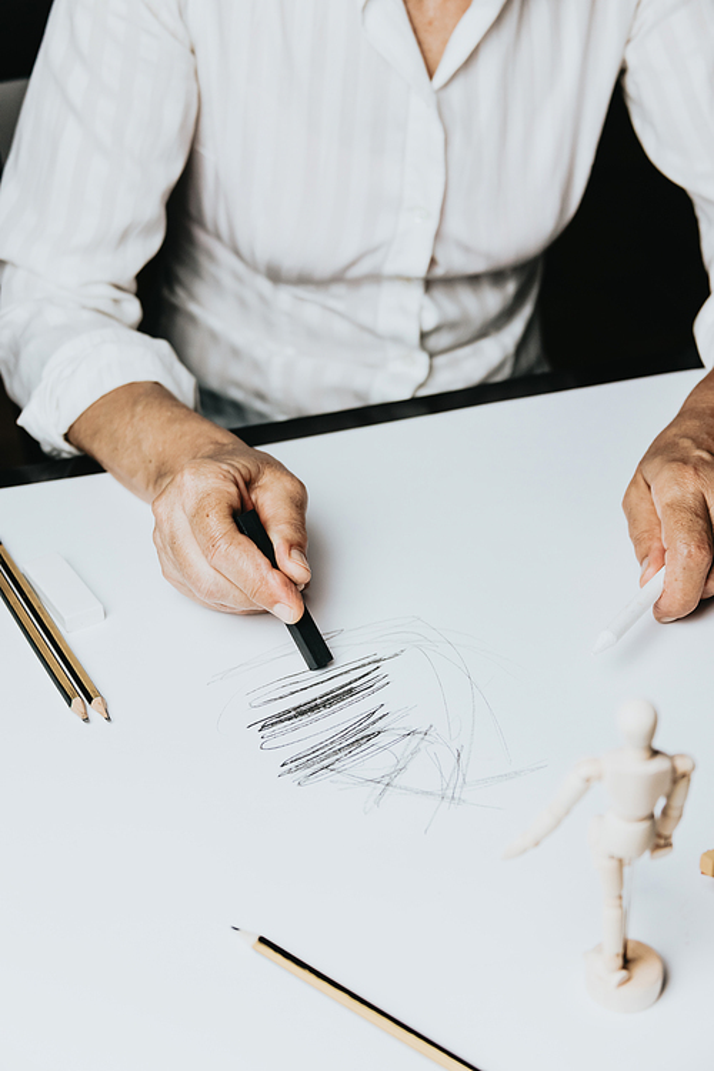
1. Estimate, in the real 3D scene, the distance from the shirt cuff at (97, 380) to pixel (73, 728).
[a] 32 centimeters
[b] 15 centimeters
a
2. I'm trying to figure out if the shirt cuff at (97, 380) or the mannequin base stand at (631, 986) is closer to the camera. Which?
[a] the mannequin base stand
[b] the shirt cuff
a
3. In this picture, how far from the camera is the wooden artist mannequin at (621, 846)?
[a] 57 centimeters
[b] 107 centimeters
a
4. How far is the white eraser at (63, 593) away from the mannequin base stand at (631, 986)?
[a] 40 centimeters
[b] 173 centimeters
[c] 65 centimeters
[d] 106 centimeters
a
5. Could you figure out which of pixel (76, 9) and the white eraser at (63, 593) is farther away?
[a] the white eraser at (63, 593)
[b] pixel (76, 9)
b
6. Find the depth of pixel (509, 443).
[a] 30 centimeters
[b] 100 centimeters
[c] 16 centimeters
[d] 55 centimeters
b
